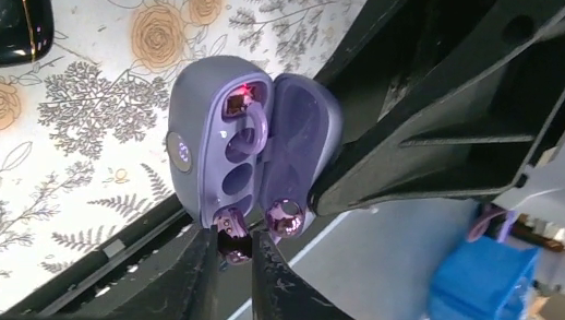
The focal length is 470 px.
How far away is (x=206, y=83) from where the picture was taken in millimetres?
139

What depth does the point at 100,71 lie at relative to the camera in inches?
10.57

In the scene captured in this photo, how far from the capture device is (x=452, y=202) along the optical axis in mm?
767

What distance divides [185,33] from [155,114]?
0.056 metres

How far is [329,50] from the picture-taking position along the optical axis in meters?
0.422

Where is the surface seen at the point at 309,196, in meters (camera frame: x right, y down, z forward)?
(0.008, 0.012, 0.155)

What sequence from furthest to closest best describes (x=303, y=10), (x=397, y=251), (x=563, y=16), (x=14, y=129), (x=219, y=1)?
(x=397, y=251) > (x=303, y=10) > (x=219, y=1) > (x=14, y=129) > (x=563, y=16)

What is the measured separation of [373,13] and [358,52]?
0.62 inches

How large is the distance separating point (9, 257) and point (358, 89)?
0.724 feet

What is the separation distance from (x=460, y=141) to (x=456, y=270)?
71.0cm

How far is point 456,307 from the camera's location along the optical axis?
0.794 m

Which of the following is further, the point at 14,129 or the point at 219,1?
the point at 219,1

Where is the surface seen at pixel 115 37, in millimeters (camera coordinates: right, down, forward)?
(-98, -72, 269)

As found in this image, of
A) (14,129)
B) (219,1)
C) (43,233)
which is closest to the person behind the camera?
(14,129)

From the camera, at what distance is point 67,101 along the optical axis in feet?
0.847

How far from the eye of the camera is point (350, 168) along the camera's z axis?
0.151 meters

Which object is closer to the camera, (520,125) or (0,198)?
(520,125)

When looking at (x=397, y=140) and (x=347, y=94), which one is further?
(x=347, y=94)

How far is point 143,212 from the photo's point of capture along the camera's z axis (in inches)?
12.69

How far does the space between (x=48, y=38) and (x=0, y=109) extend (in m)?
0.047

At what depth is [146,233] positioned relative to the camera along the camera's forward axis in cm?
33.2

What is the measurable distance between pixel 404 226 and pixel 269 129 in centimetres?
53.8

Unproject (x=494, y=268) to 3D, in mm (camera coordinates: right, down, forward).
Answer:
(343, 177, 787)
